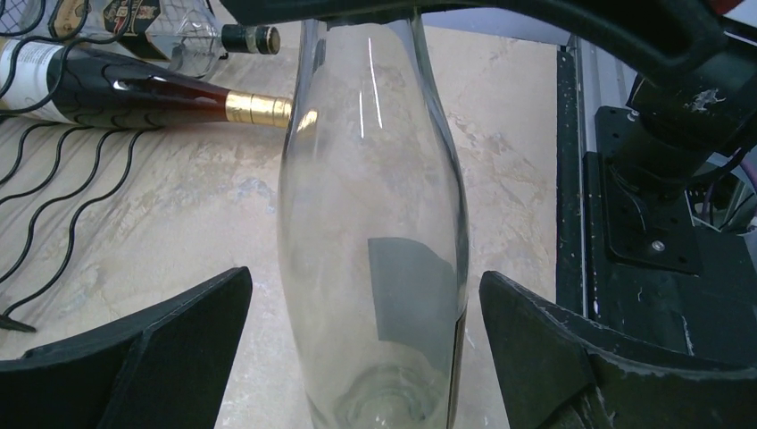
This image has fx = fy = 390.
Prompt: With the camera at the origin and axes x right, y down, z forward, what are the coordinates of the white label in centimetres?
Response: [-33.0, -11.5, 35.3]

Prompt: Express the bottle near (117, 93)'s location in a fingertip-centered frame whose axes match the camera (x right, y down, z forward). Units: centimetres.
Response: [-24.4, -14.0, 21.1]

